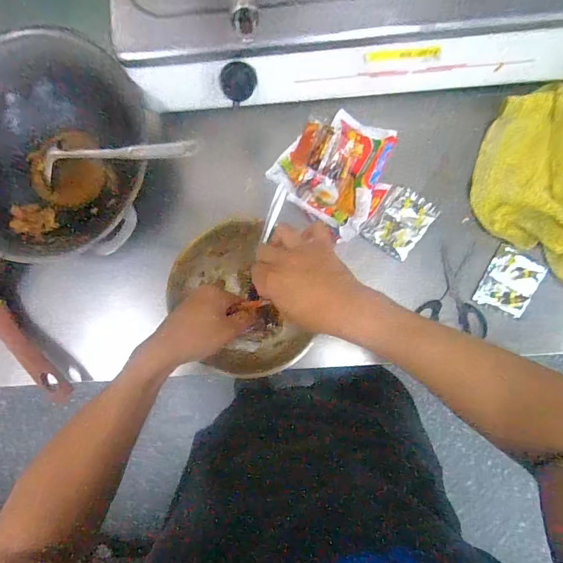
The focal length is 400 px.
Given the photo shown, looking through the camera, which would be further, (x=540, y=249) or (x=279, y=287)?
(x=540, y=249)

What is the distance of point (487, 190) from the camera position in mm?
572

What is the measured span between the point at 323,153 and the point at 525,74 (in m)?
0.26

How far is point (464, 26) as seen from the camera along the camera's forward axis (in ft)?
1.67

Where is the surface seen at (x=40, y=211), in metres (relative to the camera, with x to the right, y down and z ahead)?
(-0.335, -0.092, 0.554)

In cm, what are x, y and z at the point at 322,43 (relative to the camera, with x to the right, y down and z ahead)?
(4.5, -27.2, 52.5)

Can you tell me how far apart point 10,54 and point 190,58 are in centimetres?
24.2

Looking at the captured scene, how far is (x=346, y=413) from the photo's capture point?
0.41m

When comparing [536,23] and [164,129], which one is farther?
[164,129]

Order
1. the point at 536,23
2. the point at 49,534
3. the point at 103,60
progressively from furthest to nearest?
1. the point at 103,60
2. the point at 536,23
3. the point at 49,534

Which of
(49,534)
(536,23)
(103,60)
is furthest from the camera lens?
(103,60)

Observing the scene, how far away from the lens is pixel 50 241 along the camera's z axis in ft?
1.82

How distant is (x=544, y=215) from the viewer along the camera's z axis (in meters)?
0.55

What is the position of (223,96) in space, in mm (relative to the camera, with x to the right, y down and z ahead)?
(-76, -224, 539)

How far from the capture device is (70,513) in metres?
0.30

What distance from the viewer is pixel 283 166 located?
0.58 meters

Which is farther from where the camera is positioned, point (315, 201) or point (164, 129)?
point (164, 129)

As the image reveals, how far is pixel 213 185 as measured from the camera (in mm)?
662

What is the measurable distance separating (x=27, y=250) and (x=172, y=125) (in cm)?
27.5

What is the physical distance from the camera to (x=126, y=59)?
1.606 ft

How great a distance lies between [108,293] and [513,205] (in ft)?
1.98

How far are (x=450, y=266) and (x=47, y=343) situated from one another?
57.7cm

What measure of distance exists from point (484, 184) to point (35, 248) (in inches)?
24.33
